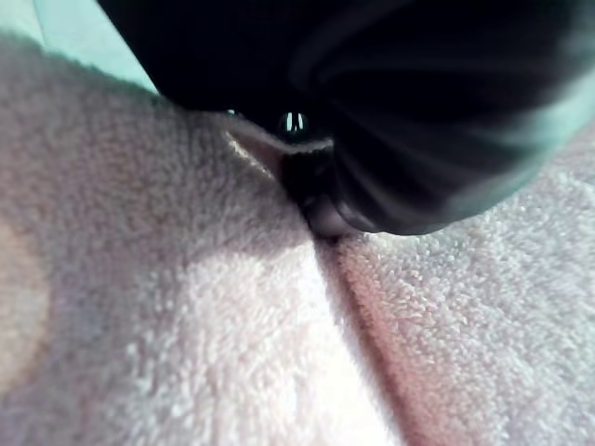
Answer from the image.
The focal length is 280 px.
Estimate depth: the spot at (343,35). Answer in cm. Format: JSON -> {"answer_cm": 5.5}
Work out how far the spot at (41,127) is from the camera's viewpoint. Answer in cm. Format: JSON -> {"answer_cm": 9.7}
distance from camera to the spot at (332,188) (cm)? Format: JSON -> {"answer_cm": 9.1}
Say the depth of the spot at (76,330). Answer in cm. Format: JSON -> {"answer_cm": 7.4}
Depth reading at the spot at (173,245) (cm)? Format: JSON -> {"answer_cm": 9.5}
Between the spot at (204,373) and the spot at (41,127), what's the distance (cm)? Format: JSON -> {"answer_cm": 10.1}
